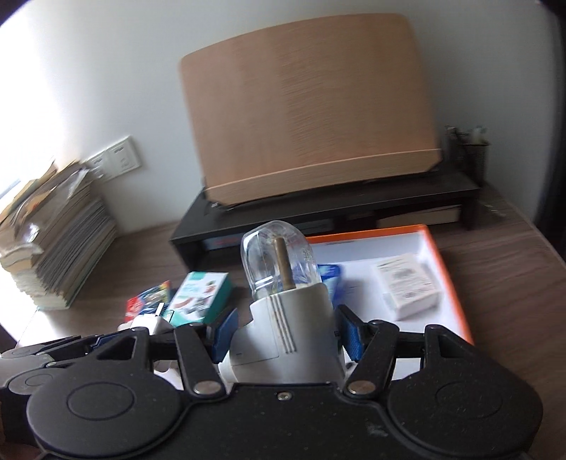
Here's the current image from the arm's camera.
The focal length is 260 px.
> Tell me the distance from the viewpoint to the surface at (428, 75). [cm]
38.3 cm
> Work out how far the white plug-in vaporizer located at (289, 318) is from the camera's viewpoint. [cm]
10.3 cm
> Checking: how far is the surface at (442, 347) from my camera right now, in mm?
77 mm
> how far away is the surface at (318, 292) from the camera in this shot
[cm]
11.0 cm
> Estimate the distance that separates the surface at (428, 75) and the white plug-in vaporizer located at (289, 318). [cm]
54.5 cm
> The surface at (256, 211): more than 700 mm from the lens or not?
no
